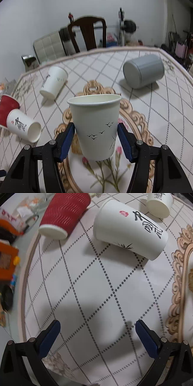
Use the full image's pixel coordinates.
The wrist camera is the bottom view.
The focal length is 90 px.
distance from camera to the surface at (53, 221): 10.8 cm
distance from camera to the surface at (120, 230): 8.4 cm
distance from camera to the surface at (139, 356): 11.2 cm
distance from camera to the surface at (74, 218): 13.2 cm
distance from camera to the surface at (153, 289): 11.8 cm
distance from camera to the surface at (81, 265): 14.5 cm
